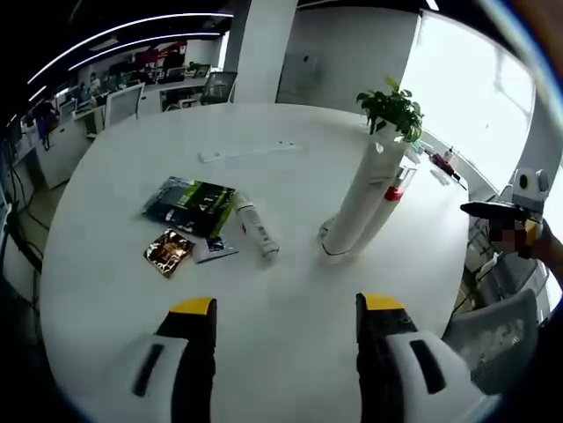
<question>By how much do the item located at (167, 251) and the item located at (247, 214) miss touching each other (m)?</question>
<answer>~0.075 metres</answer>
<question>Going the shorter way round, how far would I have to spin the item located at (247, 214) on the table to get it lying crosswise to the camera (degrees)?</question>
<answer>~60°</answer>
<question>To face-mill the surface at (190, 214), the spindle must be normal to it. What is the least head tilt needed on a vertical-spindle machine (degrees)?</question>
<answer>~1°</answer>
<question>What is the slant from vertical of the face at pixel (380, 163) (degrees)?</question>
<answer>~9°</answer>
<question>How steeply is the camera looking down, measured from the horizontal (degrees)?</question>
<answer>~43°</answer>
